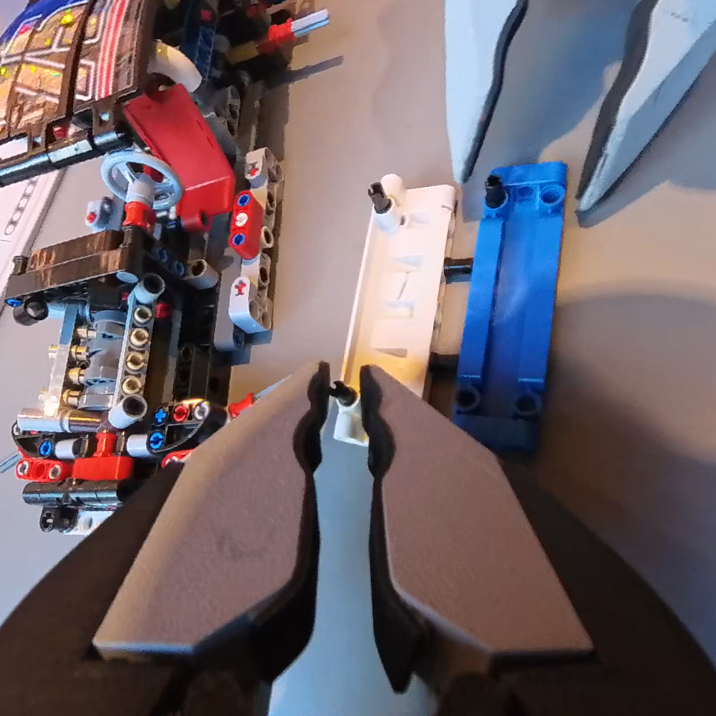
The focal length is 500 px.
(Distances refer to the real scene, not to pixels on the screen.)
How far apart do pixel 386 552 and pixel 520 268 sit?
0.11m

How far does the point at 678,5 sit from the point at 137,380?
0.17m

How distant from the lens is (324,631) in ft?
0.46

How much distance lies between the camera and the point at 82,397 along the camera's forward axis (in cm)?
16.5

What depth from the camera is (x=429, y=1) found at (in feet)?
0.72

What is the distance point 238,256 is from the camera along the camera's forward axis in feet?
0.62

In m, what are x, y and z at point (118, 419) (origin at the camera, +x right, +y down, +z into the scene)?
(-0.074, 0.020, 0.151)

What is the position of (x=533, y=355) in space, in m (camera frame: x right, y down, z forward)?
(0.050, 0.000, 0.144)

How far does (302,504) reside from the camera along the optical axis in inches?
3.25

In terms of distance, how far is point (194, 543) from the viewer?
0.07 metres

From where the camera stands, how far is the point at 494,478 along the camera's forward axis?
0.09m

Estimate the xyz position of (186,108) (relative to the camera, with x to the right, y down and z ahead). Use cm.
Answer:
(-5.7, -8.0, 17.4)

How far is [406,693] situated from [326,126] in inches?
8.07

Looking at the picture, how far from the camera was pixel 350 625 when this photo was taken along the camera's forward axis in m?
0.14

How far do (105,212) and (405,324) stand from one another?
0.488 feet

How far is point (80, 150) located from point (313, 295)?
83mm

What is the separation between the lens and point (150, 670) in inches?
2.24

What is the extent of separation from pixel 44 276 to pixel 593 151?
169mm
